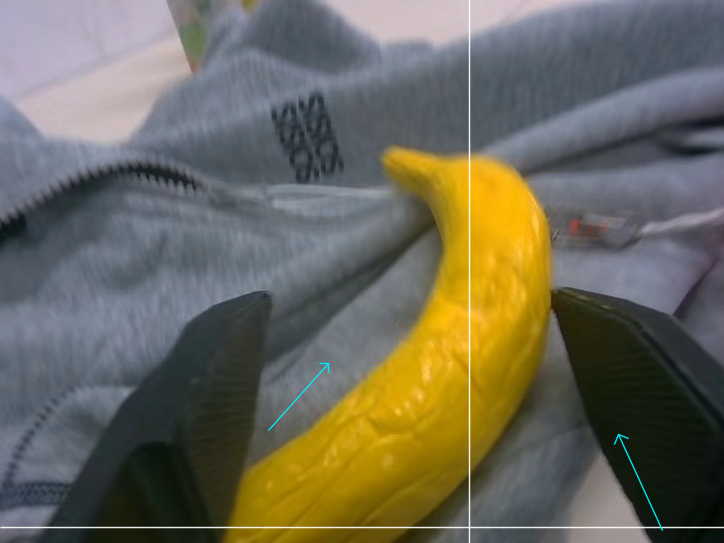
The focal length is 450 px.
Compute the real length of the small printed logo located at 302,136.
3.1 cm.

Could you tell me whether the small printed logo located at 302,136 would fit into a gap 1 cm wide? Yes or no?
No.

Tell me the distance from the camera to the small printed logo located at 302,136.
17.0 cm.

